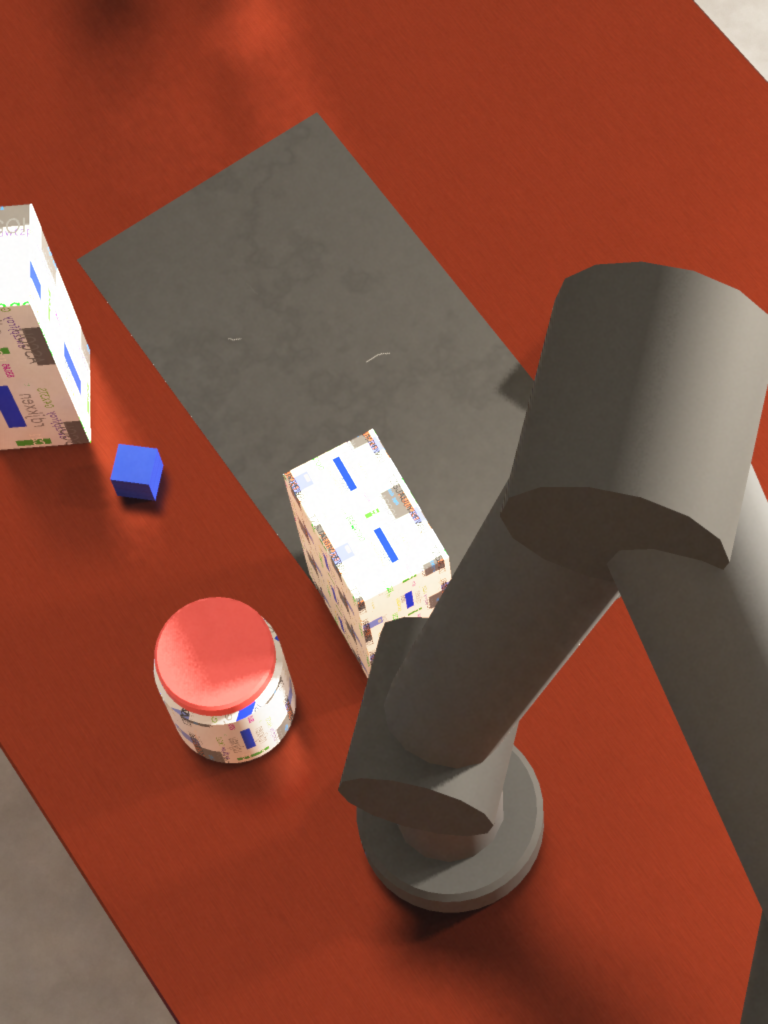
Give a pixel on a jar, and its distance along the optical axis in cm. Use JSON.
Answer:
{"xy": [224, 680], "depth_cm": 150.0}

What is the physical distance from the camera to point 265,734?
155.5cm

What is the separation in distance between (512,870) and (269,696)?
0.615 ft

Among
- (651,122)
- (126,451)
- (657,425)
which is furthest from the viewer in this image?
(651,122)

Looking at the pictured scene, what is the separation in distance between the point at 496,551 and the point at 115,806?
1.949 feet

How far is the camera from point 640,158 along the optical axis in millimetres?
1750

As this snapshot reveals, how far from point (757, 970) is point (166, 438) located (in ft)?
2.56

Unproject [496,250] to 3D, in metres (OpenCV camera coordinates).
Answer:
(0.081, -0.188, 1.728)

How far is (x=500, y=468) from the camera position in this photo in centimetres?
165.9

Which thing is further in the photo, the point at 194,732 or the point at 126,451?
the point at 126,451

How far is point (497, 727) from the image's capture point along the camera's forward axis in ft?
4.12

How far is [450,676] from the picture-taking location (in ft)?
3.94

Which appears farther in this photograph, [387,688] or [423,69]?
[423,69]

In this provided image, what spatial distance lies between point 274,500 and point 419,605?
0.662 feet

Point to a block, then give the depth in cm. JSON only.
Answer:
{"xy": [136, 472], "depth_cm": 164.8}

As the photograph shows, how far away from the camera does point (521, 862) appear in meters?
1.51

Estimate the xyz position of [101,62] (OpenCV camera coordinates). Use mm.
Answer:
(-213, -339, 1818)

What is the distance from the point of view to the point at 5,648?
5.355 ft

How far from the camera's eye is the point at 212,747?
155.5 centimetres
